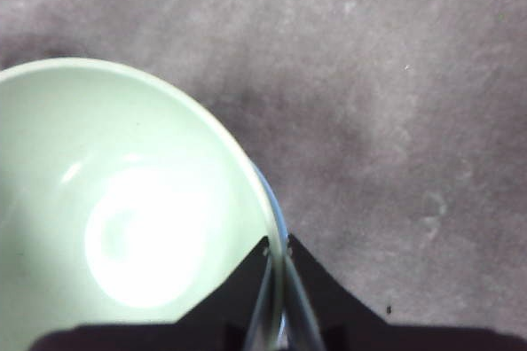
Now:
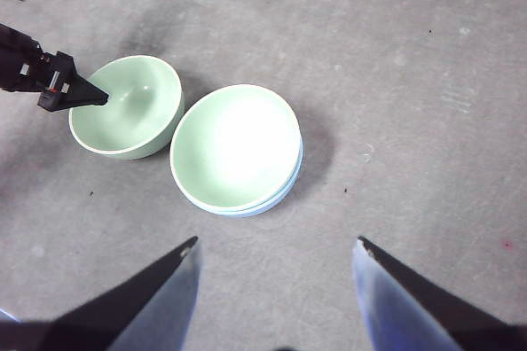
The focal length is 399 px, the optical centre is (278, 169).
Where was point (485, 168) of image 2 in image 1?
out of view
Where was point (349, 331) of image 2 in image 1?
out of view
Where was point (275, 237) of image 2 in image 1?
out of view
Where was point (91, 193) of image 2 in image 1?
out of view
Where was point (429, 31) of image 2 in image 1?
out of view
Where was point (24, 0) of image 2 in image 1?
out of view
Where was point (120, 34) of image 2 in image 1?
out of view
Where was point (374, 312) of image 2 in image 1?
on the gripper
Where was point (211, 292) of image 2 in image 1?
out of view
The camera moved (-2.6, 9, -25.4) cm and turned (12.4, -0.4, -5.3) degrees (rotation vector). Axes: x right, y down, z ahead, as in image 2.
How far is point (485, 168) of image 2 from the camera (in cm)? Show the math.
Match in image 1: out of view, so can't triangulate
Depth ≈ 41.4 cm
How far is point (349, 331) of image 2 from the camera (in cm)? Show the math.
Match in image 1: out of view, so can't triangulate
Depth ≈ 37.0 cm
